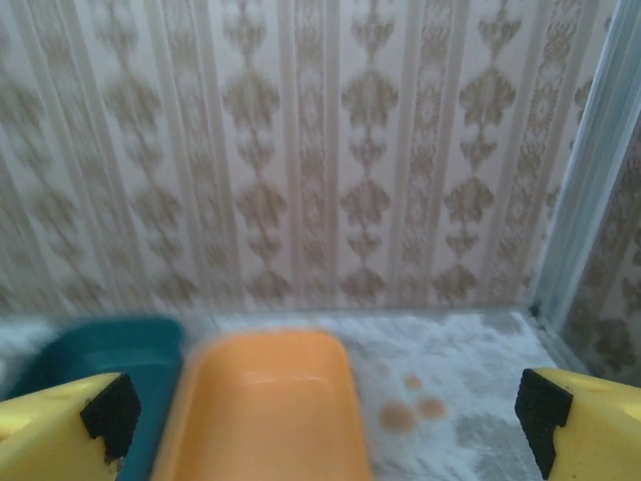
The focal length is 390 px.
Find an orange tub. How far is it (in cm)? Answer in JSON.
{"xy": [265, 406], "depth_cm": 42.9}
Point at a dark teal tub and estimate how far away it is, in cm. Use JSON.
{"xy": [138, 346], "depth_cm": 47.6}
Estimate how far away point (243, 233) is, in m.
0.546
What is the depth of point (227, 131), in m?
0.479
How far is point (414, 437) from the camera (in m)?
0.401
